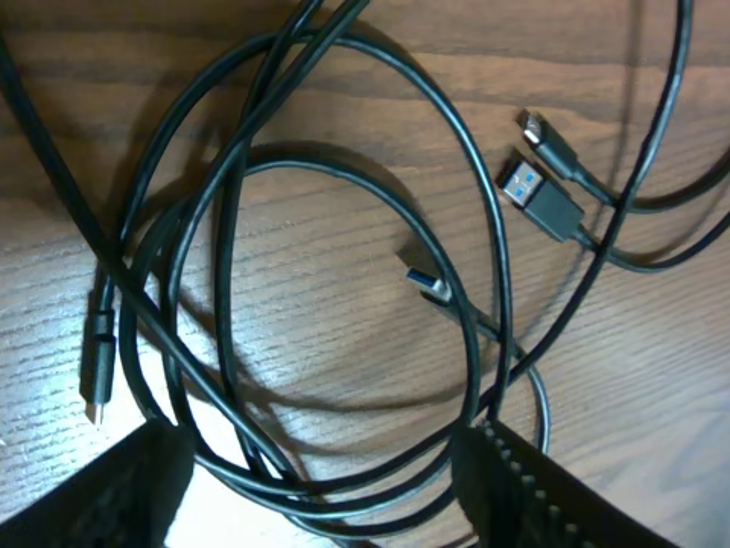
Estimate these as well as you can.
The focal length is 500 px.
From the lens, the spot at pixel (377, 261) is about 0.166 m away.
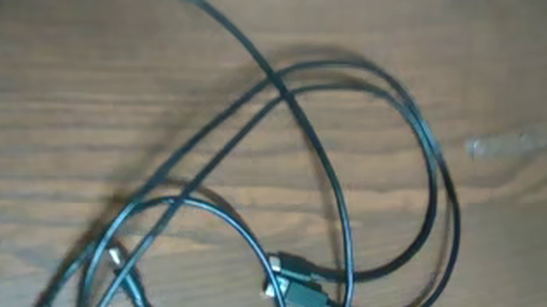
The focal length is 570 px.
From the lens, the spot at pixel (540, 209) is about 0.446 m away.
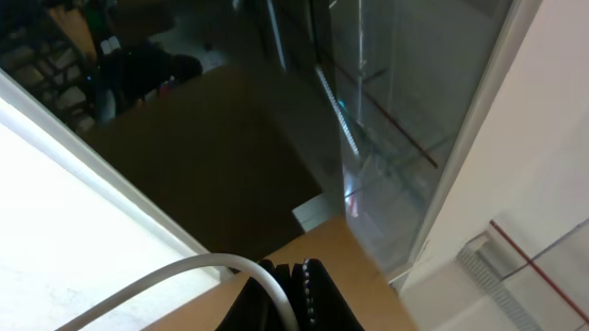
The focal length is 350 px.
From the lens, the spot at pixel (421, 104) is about 1.243 m away.
